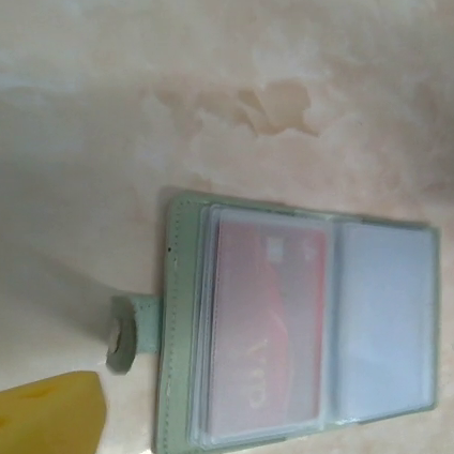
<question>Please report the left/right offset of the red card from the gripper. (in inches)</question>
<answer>0.3 inches to the left</answer>
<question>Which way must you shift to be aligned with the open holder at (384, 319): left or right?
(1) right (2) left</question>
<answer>1</answer>
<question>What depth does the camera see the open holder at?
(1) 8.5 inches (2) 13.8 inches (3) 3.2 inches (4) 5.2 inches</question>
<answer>1</answer>
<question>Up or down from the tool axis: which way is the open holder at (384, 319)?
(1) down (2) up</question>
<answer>1</answer>
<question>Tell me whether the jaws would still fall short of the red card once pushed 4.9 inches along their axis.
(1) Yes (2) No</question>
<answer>2</answer>
